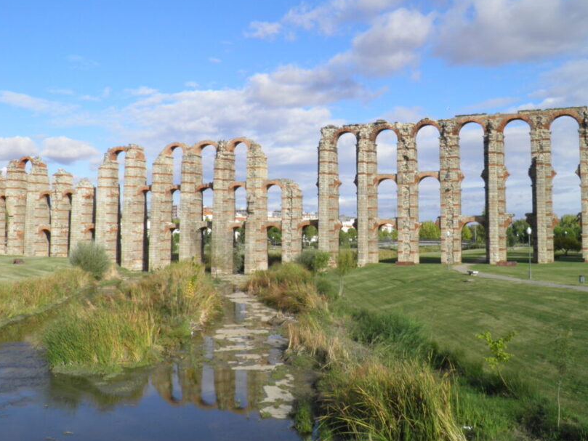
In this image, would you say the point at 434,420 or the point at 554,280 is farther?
the point at 554,280

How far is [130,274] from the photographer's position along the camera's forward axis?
44.4 meters

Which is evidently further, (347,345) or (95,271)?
(95,271)

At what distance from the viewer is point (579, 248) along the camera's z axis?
46.4 m

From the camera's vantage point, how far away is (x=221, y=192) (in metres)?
48.4

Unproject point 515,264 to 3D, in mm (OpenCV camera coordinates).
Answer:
(16812, 3367, 36527)

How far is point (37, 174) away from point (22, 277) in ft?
96.0

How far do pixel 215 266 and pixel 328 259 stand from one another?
48.4 ft

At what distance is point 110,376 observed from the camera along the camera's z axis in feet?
45.4

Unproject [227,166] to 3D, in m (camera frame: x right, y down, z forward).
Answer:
(-6.56, -5.40, 48.71)

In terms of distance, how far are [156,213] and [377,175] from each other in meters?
22.6

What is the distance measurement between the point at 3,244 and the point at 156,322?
48.9 m

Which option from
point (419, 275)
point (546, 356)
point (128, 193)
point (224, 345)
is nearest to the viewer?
point (546, 356)

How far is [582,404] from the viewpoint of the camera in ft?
30.5

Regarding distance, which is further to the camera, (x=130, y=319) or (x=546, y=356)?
(x=130, y=319)

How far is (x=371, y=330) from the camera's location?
16320 millimetres

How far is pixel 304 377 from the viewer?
13.7 meters

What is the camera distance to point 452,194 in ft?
134

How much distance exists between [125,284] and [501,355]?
1081 inches

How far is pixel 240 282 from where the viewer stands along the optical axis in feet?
132

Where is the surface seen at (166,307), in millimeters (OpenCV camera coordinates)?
(-5341, 3642, 21131)

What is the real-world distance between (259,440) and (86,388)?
545 cm

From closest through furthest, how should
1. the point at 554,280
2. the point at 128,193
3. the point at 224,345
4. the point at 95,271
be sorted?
1. the point at 224,345
2. the point at 554,280
3. the point at 95,271
4. the point at 128,193
